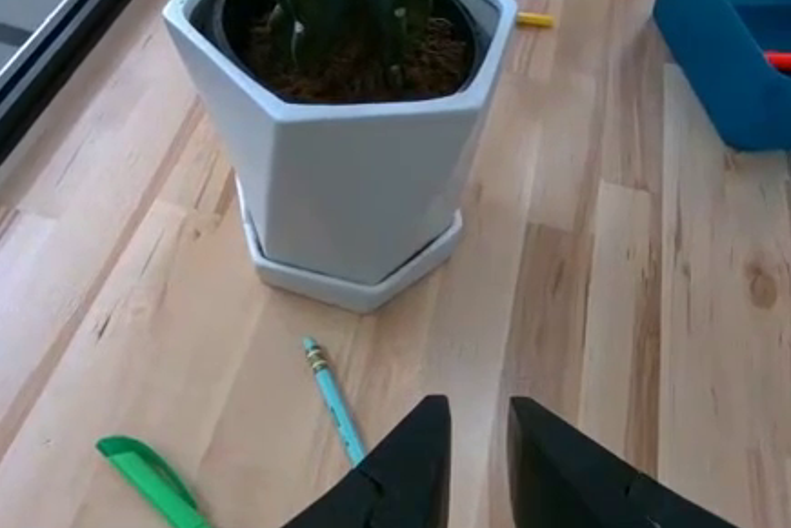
<question>If I nudge the green pen at (153, 483) closer to the teal pencil at (331, 396), which way does it travel in the photo, right or left?
A) left
B) right</question>
<answer>B</answer>
<question>If this photo were rotated 180 degrees, would the green pen at (153, 483) end up left of centre?
A) no
B) yes</question>
<answer>A</answer>
